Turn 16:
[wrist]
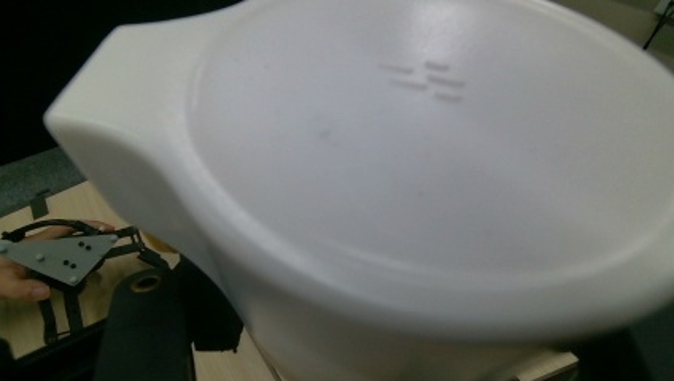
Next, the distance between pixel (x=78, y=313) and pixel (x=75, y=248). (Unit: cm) Close to 10.1 centimeters.
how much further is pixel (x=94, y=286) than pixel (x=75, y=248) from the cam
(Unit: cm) 7.3 centimeters.
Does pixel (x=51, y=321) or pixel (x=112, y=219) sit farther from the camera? Pixel (x=112, y=219) is the farther one.
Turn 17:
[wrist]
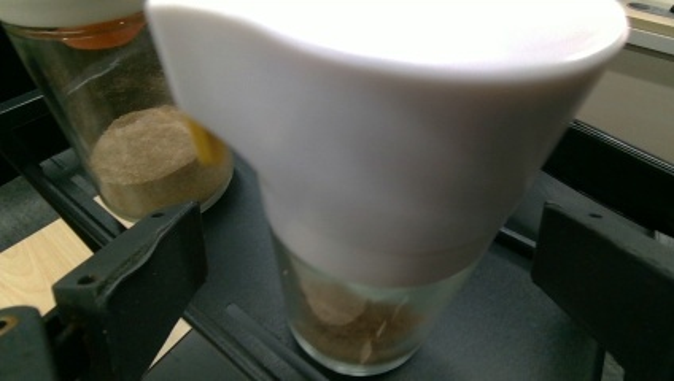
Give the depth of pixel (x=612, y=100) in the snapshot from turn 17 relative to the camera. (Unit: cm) 121.8 centimeters from the camera.
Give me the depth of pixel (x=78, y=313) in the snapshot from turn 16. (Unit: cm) It's roughly 40.4 centimeters from the lens.
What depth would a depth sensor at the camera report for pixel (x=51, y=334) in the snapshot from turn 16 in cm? 38.9 centimeters from the camera.
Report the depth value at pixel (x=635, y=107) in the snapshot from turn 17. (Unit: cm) It's 118.6 centimeters away.
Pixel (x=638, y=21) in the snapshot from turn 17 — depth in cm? Roughly 108.9 centimeters.
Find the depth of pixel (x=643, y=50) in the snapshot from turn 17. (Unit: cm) Its depth is about 110.3 centimeters.
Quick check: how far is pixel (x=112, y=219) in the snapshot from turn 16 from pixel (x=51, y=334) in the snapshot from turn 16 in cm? It's about 16.1 centimeters.
